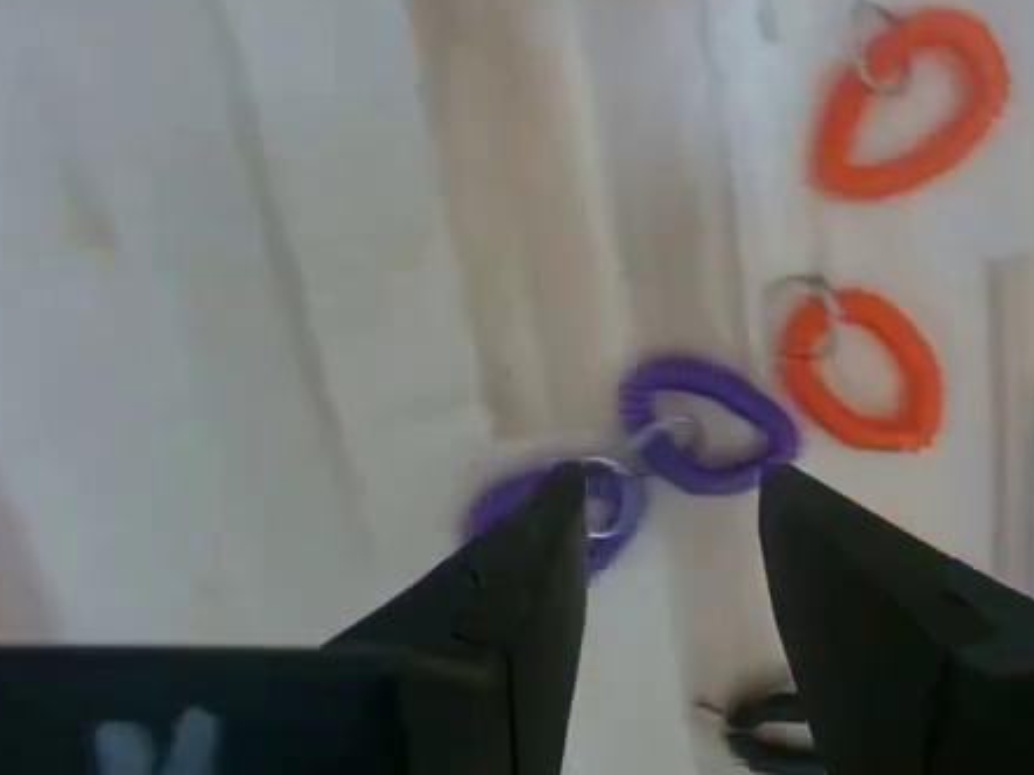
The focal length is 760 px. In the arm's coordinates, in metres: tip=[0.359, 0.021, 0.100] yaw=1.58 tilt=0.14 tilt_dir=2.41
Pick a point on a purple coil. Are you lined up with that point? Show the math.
Purple coil: at (680, 374)
Where the gripper would land: (604, 328)
Offset right in the picture ≈ 0.021 m
Offset up in the picture ≈ -0.013 m
Picture right, in the arm's axes = (cos(yaw), sin(yaw)) = (cos(1.58), sin(1.58)) = (-0.009, 1.000)
Picture up, in the arm's axes = (-sin(yaw), cos(yaw)) = (-1.000, -0.009)
Move = offset right * picture right + offset up * picture up = 0.021 * (-0.009, 1.000) + (-0.013) * (-1.000, -0.009) = (0.013, 0.021) m
New position = tip + move = (0.359, 0.021) + (0.013, 0.021) = (0.372, 0.042) m
Distance to move = sqrt(0.013^2 + 0.021^2) = 0.025 m
Lined up (within 0.02 m)? 0.025 >= 0.02, so no
